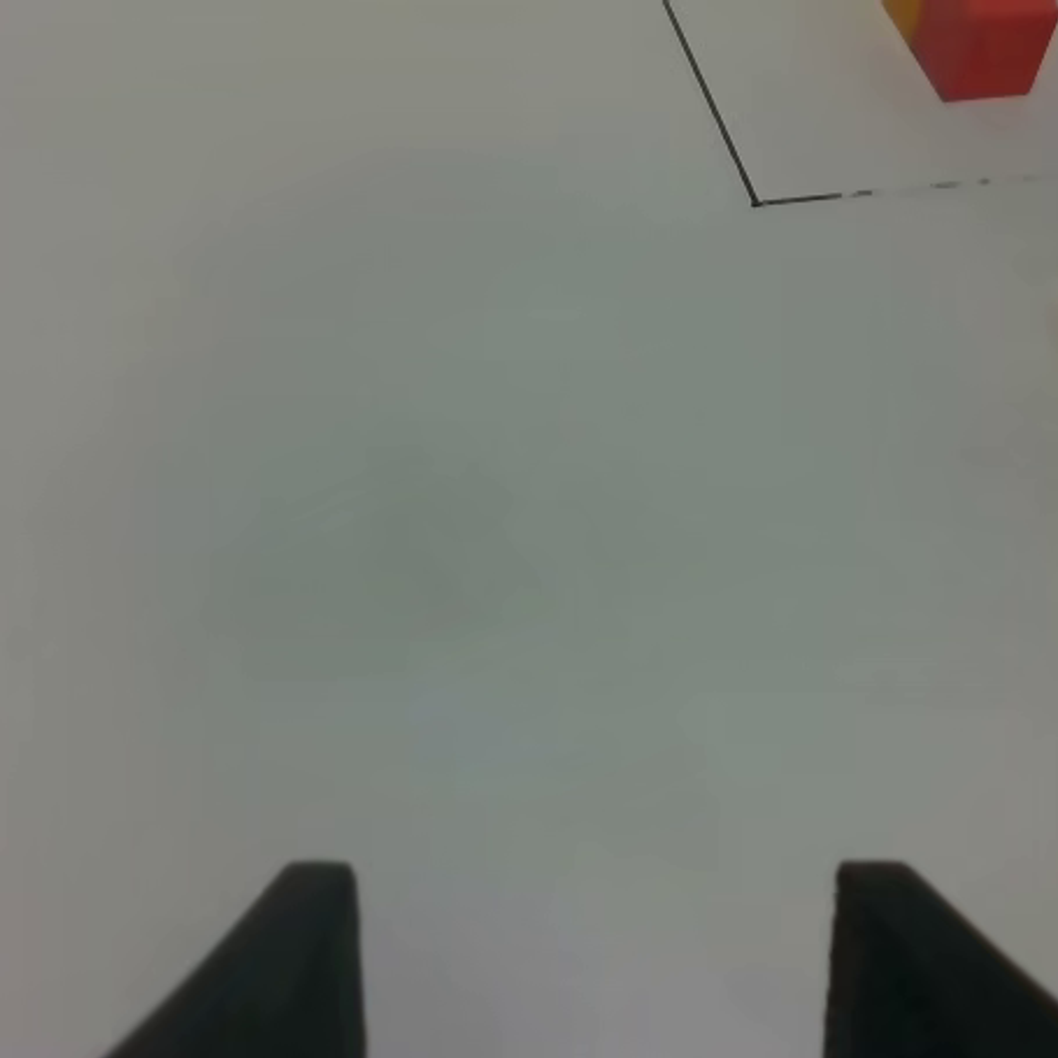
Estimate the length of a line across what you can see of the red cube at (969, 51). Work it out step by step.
Real size ≈ 5.4 cm
Edge pixels: (914, 51), (1045, 51)
Size in the image = 1045 − 914 = 131 px
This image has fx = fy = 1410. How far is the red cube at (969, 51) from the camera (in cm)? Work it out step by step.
Depth = focal length × real size ÷ size in the image = 1410 × 5.4 ÷ 131 = 58.1 cm
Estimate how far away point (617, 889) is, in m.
0.361
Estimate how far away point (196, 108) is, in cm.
55.3
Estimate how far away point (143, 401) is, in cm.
45.4
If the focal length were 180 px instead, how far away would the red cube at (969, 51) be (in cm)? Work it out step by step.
Depth = focal length × real size ÷ size in the image = 180 × 5.4 ÷ 131 = 7.4 cm
